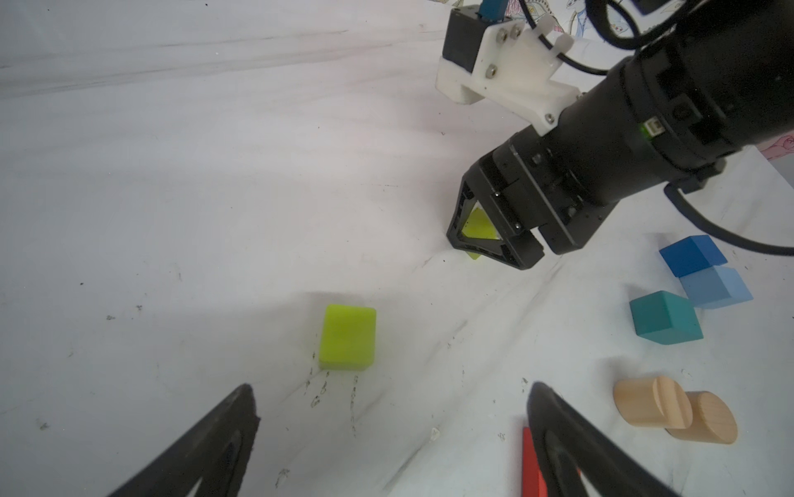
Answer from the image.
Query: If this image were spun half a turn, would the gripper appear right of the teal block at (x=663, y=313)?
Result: yes
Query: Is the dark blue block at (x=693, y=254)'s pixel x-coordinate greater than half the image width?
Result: yes
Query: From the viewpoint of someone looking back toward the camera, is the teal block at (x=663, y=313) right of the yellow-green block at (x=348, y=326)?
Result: no
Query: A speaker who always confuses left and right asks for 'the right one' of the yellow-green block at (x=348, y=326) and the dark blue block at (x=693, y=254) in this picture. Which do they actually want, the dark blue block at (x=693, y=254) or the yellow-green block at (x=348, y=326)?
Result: the yellow-green block
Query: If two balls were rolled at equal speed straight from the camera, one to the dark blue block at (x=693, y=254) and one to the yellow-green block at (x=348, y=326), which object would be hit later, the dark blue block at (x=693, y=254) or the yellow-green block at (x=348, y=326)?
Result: the dark blue block
